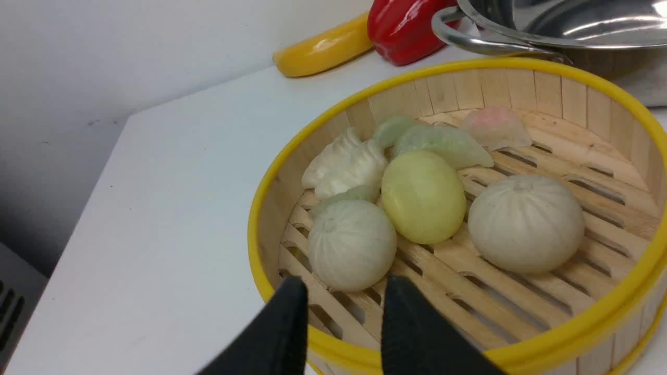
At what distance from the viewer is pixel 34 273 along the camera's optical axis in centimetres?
63.1

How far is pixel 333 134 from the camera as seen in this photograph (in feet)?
1.12

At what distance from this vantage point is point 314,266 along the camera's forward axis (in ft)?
0.85

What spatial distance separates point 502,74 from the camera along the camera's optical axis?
314mm

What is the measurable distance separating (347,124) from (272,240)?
10.5cm

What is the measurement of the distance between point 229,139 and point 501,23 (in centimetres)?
27.9

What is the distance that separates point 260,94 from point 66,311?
289 mm

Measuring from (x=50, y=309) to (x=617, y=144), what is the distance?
420 mm

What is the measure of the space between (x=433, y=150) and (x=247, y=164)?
197mm

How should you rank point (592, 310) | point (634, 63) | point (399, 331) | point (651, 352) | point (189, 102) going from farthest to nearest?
point (189, 102) > point (634, 63) > point (651, 352) > point (592, 310) > point (399, 331)

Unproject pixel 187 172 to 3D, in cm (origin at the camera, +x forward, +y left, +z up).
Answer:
(45.8, 14.4, 2.1)

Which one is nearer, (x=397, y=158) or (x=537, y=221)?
(x=537, y=221)

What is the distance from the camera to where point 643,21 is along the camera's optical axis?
398 millimetres

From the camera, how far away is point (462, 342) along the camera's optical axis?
0.278 feet

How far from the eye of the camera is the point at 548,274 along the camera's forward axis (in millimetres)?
238

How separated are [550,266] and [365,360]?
10.7cm

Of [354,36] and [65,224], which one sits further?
[65,224]

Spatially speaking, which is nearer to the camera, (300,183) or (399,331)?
(399,331)

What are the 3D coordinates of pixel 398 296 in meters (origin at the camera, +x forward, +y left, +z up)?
(0.102, -0.014, -0.022)

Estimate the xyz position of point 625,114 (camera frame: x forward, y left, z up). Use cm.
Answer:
(25.1, -15.3, 4.2)

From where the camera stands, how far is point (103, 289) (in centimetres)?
37.2

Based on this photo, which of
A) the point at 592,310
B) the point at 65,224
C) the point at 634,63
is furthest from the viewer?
the point at 65,224

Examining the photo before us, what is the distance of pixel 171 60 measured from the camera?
565 millimetres
